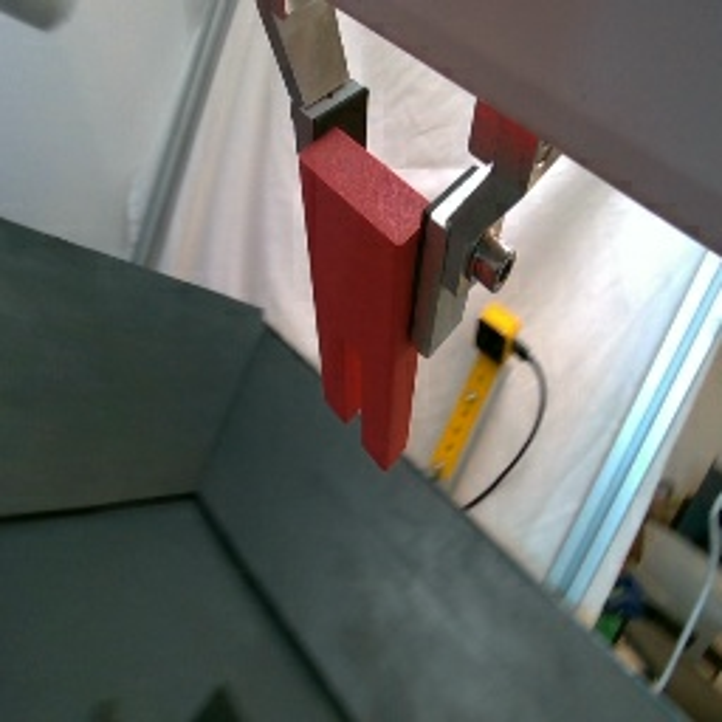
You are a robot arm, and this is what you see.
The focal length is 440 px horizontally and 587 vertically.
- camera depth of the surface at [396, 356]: 13.6 cm
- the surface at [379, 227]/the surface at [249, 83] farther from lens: the surface at [249, 83]
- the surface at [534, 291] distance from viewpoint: 58.1 cm
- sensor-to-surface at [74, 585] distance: 36.8 cm
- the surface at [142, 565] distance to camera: 42.2 cm
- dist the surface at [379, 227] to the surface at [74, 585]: 38.9 cm
